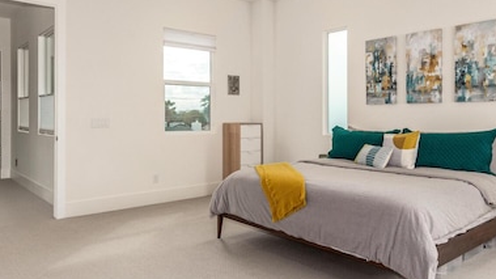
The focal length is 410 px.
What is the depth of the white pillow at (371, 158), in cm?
406.2
